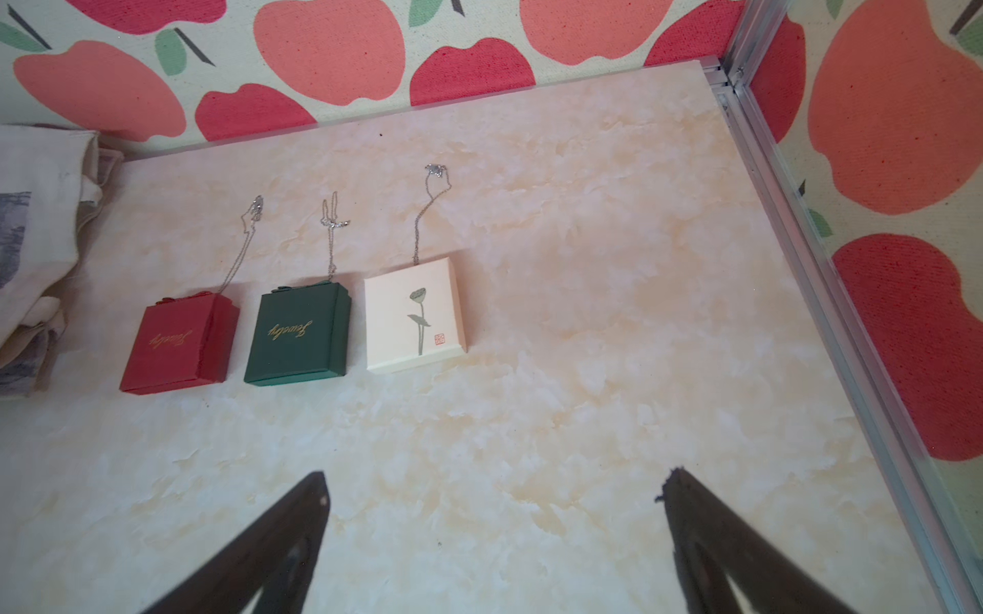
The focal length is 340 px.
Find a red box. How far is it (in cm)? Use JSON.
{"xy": [182, 346], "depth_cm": 34.4}
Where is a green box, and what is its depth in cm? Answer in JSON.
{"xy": [298, 350], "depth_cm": 32.3}
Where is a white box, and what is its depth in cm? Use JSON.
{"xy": [411, 297], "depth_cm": 32.9}
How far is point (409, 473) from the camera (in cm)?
30.1
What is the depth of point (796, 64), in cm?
40.6
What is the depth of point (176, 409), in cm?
35.6
